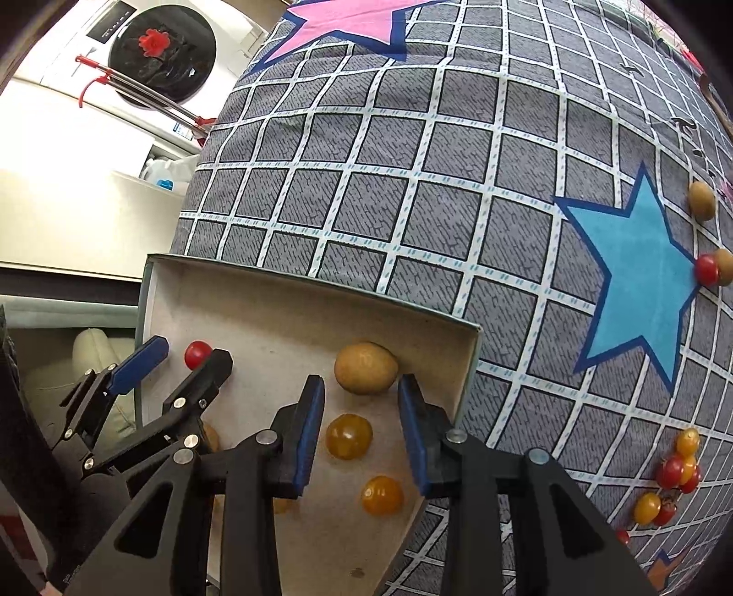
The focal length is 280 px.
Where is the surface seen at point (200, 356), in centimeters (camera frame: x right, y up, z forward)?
(-10.0, -2.8, 15.6)

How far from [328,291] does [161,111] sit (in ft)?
2.976

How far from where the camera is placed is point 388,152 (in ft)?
0.462

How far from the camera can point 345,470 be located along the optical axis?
140 mm

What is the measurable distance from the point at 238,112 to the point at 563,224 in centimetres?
25.5

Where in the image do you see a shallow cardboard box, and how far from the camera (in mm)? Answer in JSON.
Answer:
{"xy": [283, 293], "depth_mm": 154}

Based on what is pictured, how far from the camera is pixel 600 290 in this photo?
103mm

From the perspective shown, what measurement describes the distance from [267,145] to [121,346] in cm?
82.2

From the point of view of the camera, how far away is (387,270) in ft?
0.458

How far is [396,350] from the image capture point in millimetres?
134

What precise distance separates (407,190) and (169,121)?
3.703 ft

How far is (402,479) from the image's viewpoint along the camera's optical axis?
0.129 metres

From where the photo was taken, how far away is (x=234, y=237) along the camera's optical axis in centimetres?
17.3

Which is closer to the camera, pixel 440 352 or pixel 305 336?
pixel 440 352

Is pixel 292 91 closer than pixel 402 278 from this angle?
No

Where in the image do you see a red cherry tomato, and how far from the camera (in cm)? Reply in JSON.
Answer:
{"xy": [198, 354], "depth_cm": 15.6}

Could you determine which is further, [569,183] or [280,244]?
[280,244]

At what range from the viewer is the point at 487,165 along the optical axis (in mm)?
123

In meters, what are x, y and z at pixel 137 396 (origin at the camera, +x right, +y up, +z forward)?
(-0.175, -0.066, 0.163)

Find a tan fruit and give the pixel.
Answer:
(701,200)
